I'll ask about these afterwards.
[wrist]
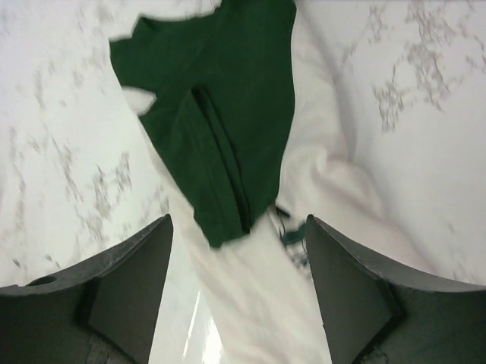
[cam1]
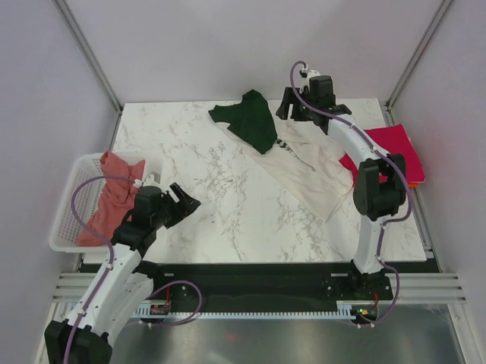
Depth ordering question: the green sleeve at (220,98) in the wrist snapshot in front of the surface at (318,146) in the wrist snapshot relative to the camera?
Nope
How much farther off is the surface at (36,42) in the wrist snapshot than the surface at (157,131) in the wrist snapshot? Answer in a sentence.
The camera's distance to the surface at (36,42) in the wrist snapshot is greater than its distance to the surface at (157,131) in the wrist snapshot by 5.1 inches.
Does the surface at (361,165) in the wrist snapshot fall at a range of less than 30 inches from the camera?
Yep
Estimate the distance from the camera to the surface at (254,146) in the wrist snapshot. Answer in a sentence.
Along the camera's viewing axis, the surface at (254,146) in the wrist snapshot is 12.5 inches out.
